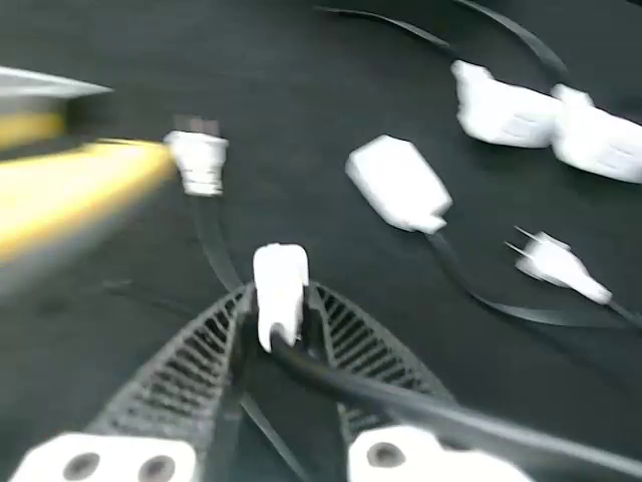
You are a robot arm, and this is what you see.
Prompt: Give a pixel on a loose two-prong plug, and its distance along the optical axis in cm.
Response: [199, 162], 28.4 cm

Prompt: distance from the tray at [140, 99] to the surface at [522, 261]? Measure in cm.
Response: Can't see any tray.

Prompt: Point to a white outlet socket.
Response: [279, 282]

